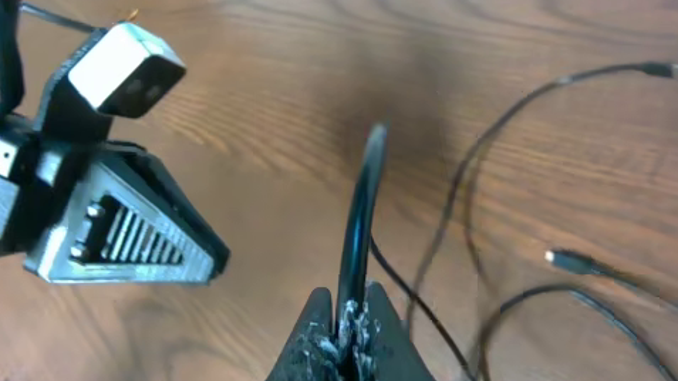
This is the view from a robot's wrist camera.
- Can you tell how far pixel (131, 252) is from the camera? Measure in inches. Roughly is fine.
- About 9 in.
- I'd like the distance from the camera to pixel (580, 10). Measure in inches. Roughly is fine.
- About 16 in.
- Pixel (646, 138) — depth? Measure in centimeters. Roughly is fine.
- About 33 cm.
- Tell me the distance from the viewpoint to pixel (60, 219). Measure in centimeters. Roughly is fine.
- About 21 cm.
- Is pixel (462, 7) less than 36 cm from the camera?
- No.
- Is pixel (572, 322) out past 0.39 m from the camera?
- No.
